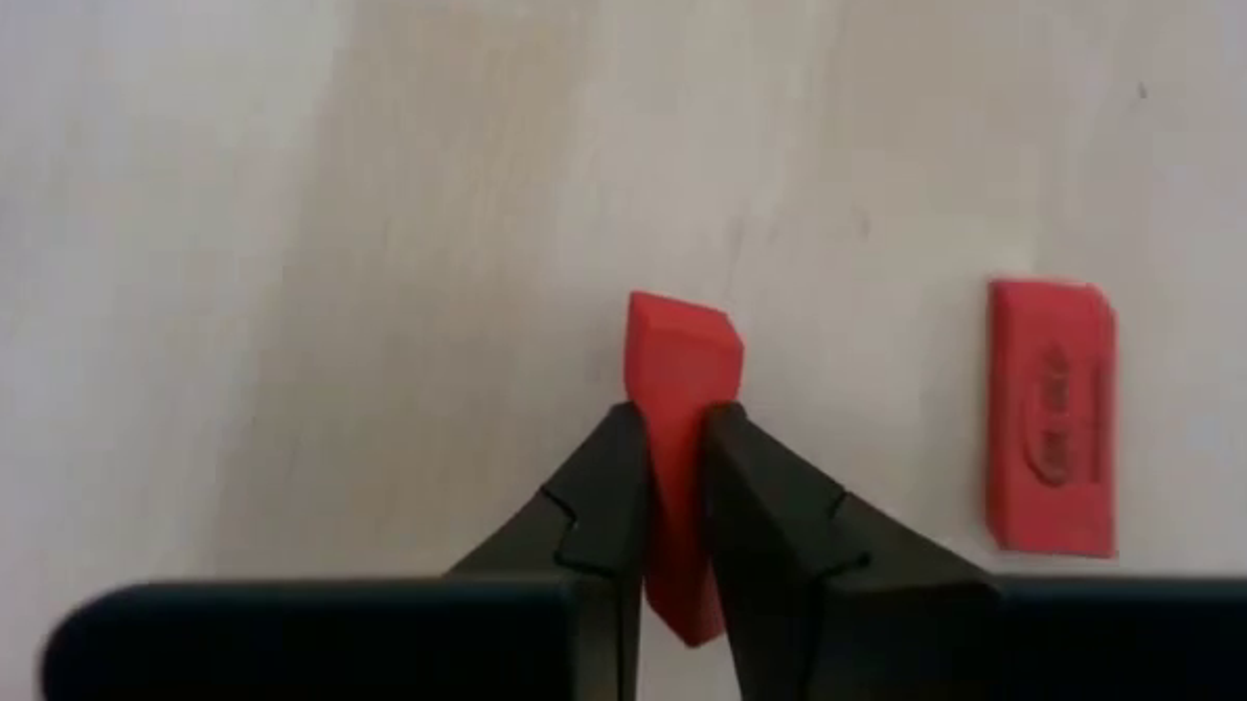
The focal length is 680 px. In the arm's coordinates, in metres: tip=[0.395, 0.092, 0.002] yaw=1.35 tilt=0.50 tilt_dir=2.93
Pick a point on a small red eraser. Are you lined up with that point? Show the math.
Small red eraser: pixel (1051, 317)
Going straight down, the gripper lands at: (678, 437)
Gap right in the picture ≈ 0.068 m
Gap up in the picture ≈ 0.021 m
Picture right, in the arm's axes = (cos(yaw), sin(yaw)) = (cos(1.35), sin(1.35)) = (0.219, 0.976)
Picture up, in the arm's axes = (-sin(yaw), cos(yaw)) = (-0.976, 0.219)
Move = gap right · picture right + gap up · picture up = 0.068 · (0.219, 0.976) + 0.021 · (-0.976, 0.219) = (-0.006, 0.071) m
New position = tip + move = (0.395, 0.092) + (-0.006, 0.071) = (0.389, 0.163) m
Distance to move = √((-0.006)² + 0.071²) = 0.071 m
Lined up (within 0.02 m)? 0.071 ≥ 0.02, so no
